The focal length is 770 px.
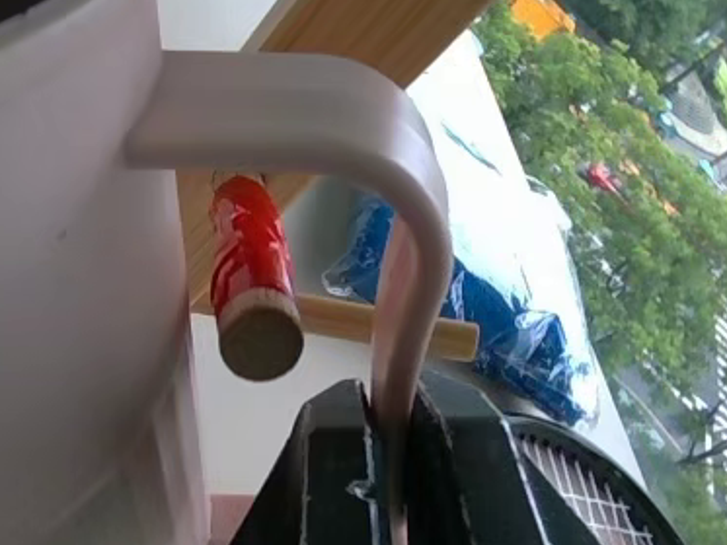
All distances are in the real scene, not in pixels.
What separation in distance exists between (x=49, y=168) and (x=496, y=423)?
0.162ft

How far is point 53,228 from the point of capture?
0.063 metres

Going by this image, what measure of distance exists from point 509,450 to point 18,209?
0.050 meters

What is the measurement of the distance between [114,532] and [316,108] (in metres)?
0.055

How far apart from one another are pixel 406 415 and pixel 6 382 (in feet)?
0.138

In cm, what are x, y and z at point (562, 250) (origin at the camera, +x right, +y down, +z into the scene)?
(11.6, -1.3, 46.2)

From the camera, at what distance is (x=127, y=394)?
0.264ft

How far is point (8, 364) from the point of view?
66 mm

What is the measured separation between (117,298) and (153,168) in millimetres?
14

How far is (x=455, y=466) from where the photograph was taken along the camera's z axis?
7.2cm

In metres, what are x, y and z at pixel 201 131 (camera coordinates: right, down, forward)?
(-0.015, -0.013, 0.069)

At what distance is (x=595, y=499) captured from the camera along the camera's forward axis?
0.365 metres

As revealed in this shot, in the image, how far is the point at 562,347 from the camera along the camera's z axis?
0.421m

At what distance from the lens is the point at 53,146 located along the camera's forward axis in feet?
0.198

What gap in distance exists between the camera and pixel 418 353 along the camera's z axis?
0.081 meters

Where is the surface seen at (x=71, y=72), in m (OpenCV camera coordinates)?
(-0.023, -0.016, 0.060)

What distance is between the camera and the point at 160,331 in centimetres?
8.3
